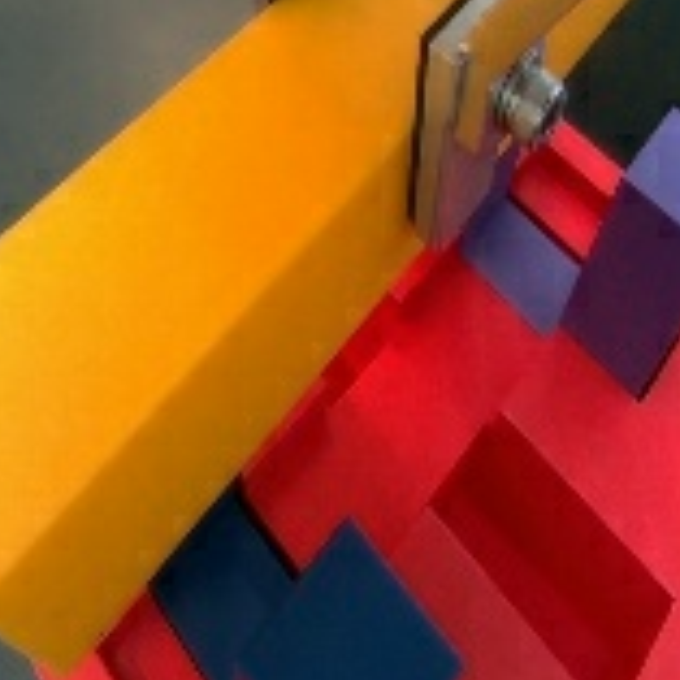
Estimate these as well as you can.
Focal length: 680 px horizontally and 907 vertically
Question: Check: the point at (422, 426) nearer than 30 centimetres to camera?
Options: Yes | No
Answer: Yes

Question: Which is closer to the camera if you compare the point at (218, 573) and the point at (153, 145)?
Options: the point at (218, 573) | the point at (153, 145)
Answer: the point at (153, 145)

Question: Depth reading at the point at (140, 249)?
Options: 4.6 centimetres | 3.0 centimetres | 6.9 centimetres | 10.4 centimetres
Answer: 10.4 centimetres

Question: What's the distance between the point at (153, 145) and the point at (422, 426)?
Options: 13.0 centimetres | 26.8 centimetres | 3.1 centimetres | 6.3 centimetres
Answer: 13.0 centimetres

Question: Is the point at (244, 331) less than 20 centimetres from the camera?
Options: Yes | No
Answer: Yes

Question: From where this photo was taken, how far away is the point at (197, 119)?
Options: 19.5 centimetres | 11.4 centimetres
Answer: 11.4 centimetres

